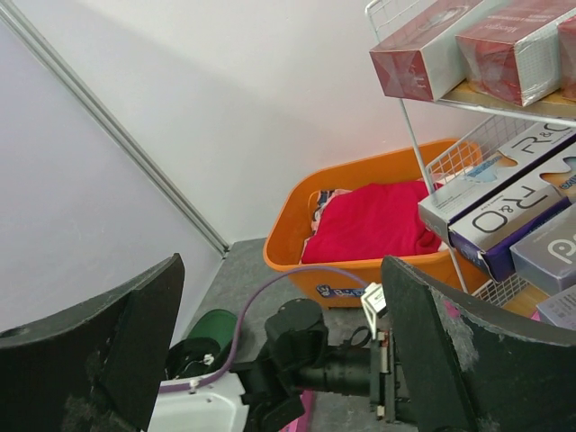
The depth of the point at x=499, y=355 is 6.8 centimetres.
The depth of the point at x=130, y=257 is 89.0 centimetres.
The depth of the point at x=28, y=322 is 69.7 centimetres.
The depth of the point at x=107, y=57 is 75.8 centimetres.
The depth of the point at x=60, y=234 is 76.8 centimetres.
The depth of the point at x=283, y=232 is 72.9 centimetres.
